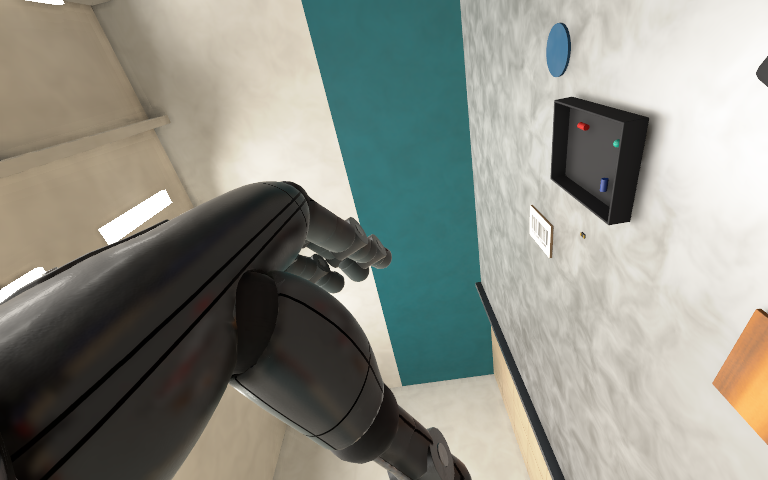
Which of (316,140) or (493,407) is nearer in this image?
(316,140)

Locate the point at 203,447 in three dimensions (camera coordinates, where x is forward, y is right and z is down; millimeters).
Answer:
(4318, -2309, 2655)

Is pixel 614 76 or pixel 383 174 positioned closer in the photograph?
pixel 614 76

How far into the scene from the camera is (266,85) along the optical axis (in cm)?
417.7

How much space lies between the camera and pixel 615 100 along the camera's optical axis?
386mm

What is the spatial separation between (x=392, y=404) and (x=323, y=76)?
4.57 metres

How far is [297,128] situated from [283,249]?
4.69m

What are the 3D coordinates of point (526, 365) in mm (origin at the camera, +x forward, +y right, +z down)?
(980, 414, 365)

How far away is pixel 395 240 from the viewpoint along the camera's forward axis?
17.185ft

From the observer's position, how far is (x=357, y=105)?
4.29 m

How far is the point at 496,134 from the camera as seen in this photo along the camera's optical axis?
875 mm

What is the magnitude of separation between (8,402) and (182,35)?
16.733 ft

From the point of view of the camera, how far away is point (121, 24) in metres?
3.87

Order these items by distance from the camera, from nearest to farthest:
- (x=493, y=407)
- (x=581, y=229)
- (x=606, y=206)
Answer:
1. (x=606, y=206)
2. (x=581, y=229)
3. (x=493, y=407)

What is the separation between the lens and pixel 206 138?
4487 mm

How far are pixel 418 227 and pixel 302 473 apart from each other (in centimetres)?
465.2

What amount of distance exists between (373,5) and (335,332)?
4.55 m

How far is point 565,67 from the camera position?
0.48 m

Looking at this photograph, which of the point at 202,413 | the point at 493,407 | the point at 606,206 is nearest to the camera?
the point at 202,413

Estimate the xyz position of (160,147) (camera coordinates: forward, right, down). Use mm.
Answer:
(4492, -2975, -1231)

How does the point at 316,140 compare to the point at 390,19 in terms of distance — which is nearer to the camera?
the point at 390,19

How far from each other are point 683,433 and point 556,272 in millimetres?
311

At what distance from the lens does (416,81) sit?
4156 mm
